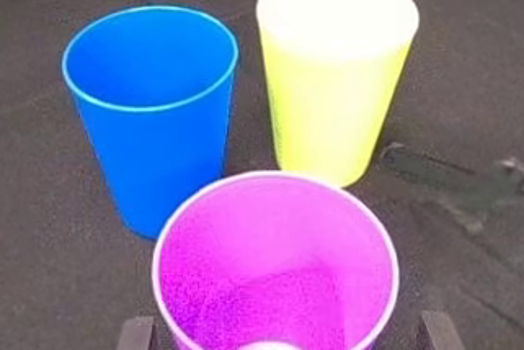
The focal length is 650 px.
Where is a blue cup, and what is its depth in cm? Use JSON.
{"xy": [147, 69], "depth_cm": 27.2}
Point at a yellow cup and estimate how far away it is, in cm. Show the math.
Pixel: (335, 28)
Edge pixels: (263, 51), (392, 94)
Size in the image = sqrt((392 - 263)^2 + (94 - 51)^2) = 136 px
Real size: about 5.4 cm
Depth = focal length * real size / size in the image = 650 * 5.4 / 136 = 25.8 cm
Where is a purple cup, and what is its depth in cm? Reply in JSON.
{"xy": [275, 265], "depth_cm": 21.3}
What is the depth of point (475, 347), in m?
0.24
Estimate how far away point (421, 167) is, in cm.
30.6
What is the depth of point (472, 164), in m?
0.31
